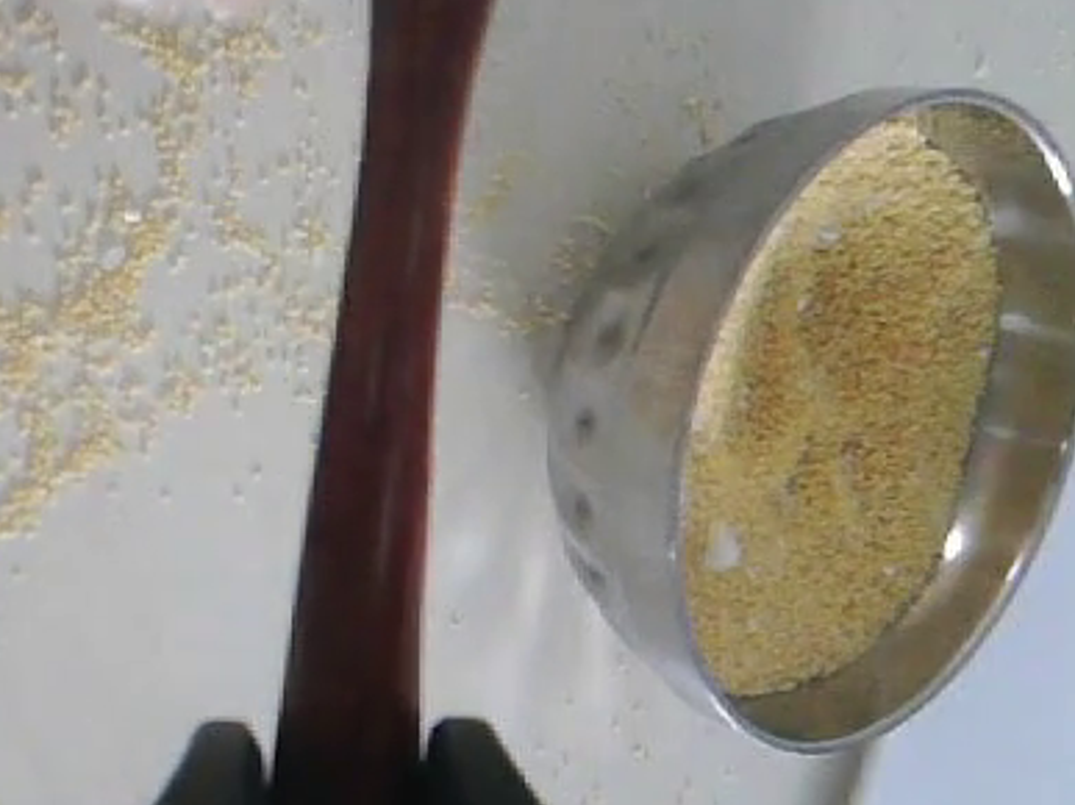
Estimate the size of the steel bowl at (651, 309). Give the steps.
Actual size ≈ 13.4 cm
Edge pixels: (669, 682), (985, 96)
Apparent size = √((985 − 669)² + (682 − 96)²) = 666 px
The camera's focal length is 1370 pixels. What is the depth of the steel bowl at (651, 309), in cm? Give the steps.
Depth = focal length × actual size ÷ apparent size = 1370 × 13.4 ÷ 666 = 27.6 cm
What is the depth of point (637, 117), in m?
0.310
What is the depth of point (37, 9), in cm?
22.7
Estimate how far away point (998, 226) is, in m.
0.301
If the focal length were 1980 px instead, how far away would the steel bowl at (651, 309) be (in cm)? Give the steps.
Depth = focal length × actual size ÷ apparent size = 1980 × 13.4 ÷ 666 = 39.8 cm
